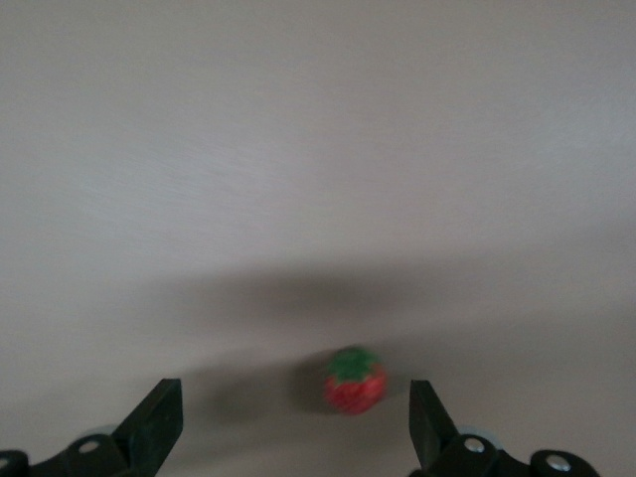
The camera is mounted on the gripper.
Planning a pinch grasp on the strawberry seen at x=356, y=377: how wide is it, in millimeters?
31 millimeters.
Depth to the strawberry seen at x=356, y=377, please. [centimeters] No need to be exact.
20 centimeters.
